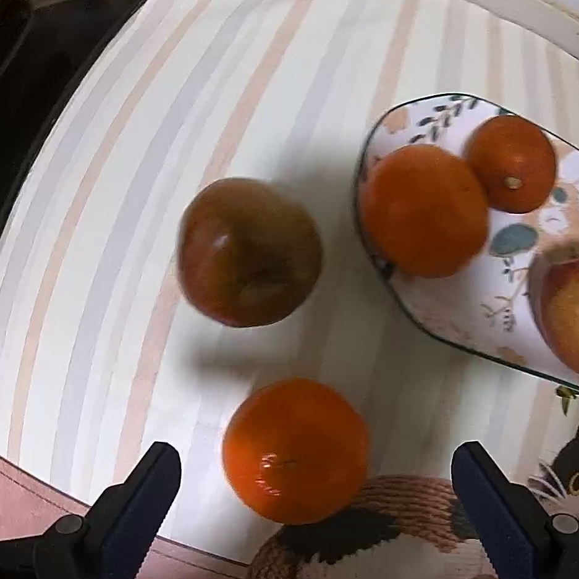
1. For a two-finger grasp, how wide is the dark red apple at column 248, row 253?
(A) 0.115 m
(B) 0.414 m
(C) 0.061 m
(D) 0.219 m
(C) 0.061 m
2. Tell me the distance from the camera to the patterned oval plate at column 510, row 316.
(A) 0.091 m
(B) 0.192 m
(B) 0.192 m
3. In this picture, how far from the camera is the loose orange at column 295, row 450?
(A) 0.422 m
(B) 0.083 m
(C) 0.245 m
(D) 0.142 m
(D) 0.142 m
